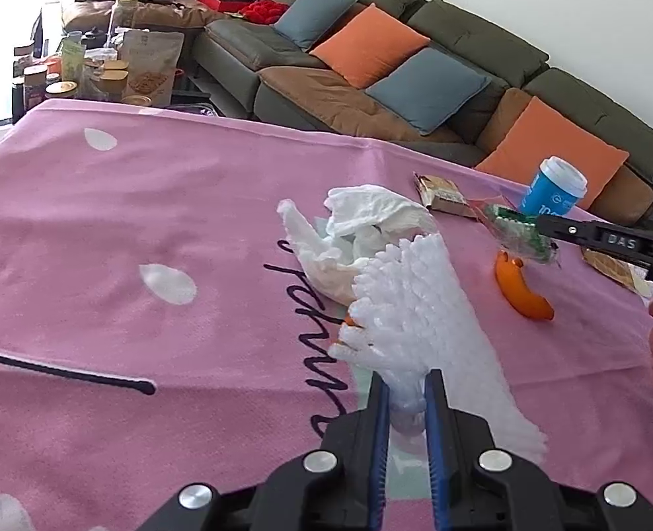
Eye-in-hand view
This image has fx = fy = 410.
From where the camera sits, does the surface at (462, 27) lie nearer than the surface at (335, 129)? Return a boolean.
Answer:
False
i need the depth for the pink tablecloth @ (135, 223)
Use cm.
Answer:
Around 23.2 cm
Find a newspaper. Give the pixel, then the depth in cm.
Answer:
I can't answer that: there isn't a newspaper in the photo.
